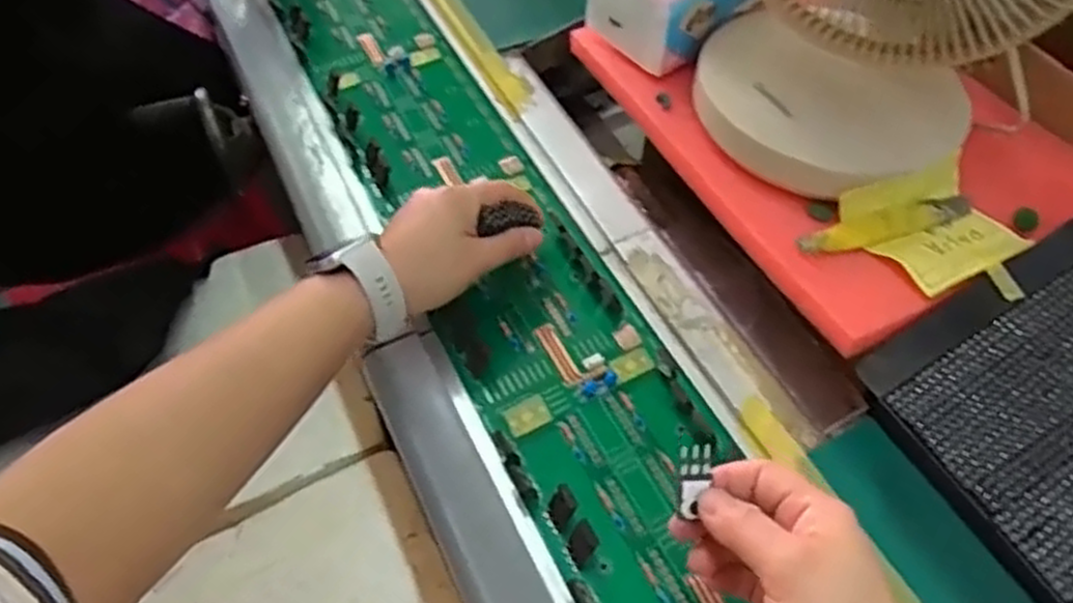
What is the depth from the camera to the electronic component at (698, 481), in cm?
35.3
